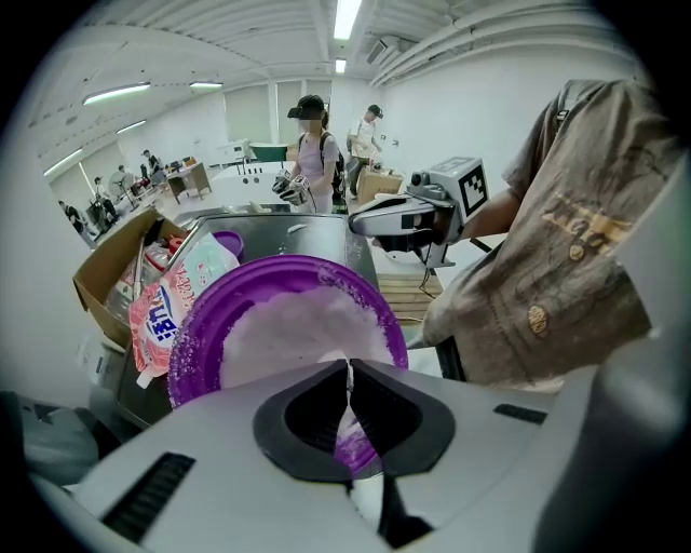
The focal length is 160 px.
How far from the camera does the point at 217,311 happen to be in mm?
120

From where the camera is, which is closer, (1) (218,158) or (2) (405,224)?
(2) (405,224)

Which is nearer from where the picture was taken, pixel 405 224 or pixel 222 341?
pixel 222 341

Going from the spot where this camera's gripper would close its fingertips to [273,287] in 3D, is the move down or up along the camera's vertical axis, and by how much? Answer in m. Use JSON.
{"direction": "up", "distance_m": 0.045}

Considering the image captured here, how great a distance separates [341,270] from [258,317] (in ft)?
0.33

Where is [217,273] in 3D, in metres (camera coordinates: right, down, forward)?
(-0.207, -0.009, 0.224)

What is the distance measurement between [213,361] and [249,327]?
1.91 inches

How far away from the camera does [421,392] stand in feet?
0.20

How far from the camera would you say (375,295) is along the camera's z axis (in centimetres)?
12.5

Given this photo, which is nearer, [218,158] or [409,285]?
[409,285]

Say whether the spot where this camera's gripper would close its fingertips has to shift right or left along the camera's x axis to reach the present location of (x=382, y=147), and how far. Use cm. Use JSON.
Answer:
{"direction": "right", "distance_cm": 79.6}

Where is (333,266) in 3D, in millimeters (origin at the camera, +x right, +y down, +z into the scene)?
(-11, -11, 138)

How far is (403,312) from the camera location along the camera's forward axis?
1370mm

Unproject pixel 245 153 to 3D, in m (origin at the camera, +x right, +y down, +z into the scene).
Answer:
(-3.043, -3.825, 3.778)

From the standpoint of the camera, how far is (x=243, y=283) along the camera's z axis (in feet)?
0.43

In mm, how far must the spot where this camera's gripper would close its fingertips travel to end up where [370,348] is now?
27

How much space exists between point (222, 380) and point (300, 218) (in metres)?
0.44

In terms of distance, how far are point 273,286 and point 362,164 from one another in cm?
327.6

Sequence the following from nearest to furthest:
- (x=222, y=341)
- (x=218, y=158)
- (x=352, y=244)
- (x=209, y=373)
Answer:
(x=209, y=373) → (x=222, y=341) → (x=352, y=244) → (x=218, y=158)

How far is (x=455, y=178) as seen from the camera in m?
0.15

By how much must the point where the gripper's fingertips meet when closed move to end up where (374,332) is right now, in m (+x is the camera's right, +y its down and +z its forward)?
(0.016, -0.009, 0.020)

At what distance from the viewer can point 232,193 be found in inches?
89.46

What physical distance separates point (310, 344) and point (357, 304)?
0.232 feet

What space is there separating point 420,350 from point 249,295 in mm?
326

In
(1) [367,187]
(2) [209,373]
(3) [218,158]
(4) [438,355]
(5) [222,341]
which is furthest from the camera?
(3) [218,158]

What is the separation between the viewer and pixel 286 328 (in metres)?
0.16

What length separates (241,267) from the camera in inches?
4.88
